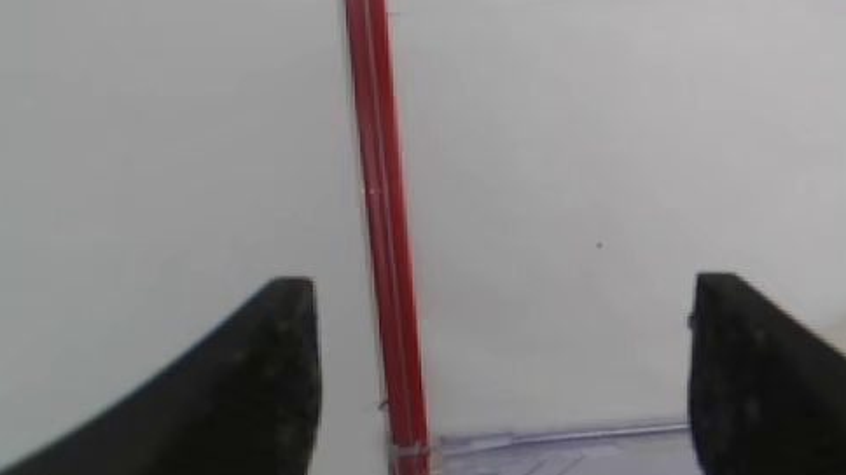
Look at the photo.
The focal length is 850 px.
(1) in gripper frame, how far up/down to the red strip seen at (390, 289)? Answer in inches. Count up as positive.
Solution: -2.3
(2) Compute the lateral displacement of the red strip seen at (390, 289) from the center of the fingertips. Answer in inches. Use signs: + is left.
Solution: 1.2
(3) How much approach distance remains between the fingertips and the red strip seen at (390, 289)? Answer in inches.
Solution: 4.2
